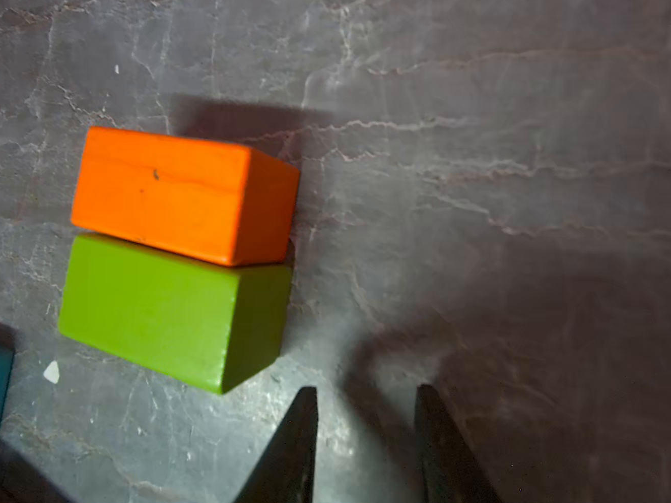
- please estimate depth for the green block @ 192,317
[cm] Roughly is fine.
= 9
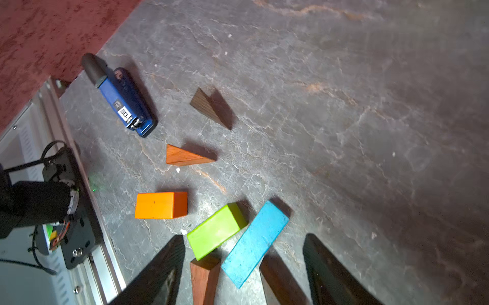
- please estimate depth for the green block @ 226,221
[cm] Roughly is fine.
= 19
